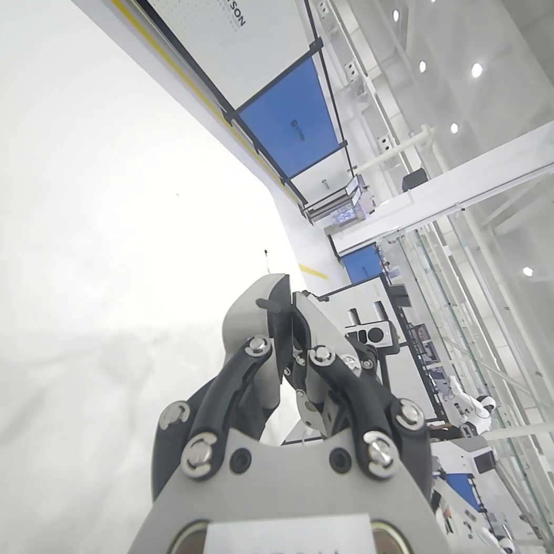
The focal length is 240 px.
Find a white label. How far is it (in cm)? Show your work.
Location: (290, 535)
Edge pixels: (206, 533), (372, 533)
Size in the image = 372 - 206 = 166 px
Actual size ~ 3.4 cm
Distance = focal length * actual size / size in the image = 240 * 3.4 / 166 = 4.9 cm
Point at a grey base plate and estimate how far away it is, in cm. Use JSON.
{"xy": [284, 472], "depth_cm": 5.9}
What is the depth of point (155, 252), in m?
0.257
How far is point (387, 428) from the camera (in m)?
0.066
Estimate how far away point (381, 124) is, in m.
3.903
